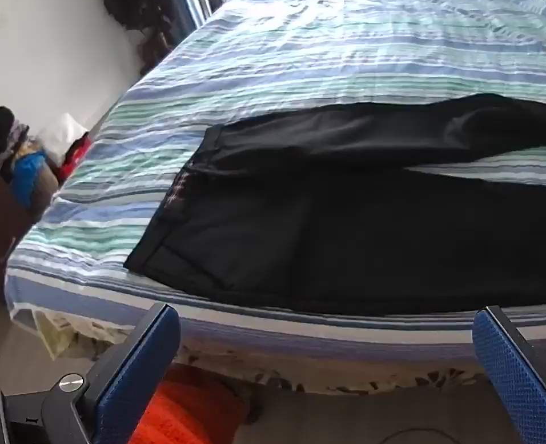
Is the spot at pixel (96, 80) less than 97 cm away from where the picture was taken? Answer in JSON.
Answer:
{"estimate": false}
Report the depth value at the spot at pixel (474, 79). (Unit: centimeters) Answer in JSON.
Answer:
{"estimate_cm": 58.9}
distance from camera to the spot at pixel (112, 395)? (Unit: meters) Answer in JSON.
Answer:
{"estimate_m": 0.072}
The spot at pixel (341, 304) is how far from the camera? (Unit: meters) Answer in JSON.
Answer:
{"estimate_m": 0.345}
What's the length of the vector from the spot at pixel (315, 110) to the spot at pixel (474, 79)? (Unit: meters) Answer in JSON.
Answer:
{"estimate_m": 0.344}
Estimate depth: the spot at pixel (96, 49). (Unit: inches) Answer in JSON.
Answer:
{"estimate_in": 81.7}
